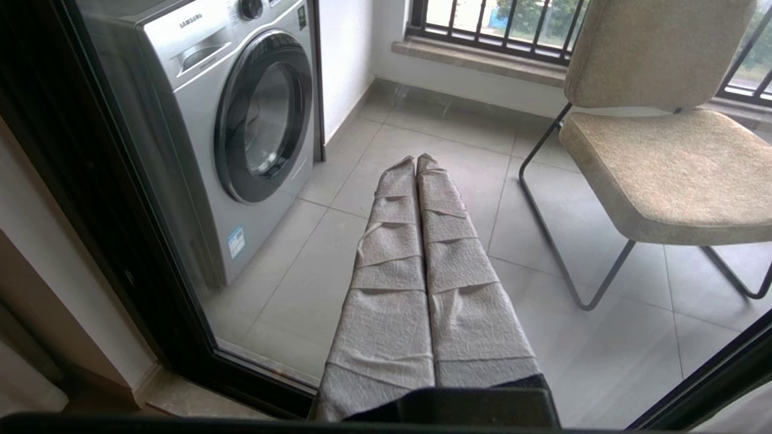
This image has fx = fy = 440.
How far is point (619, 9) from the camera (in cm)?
124.6
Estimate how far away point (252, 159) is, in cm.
117.1
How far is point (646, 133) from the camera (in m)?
1.349
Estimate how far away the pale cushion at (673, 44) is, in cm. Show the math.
Physical size ~ 51.3 cm
Endpoints: (576, 41), (737, 46)
Size in pixels = sqrt((737 - 576)**2 + (46 - 41)**2) = 161 px
Depth = focal length * physical size / size in pixels = 440 * 51.3 / 161 = 140.2 cm
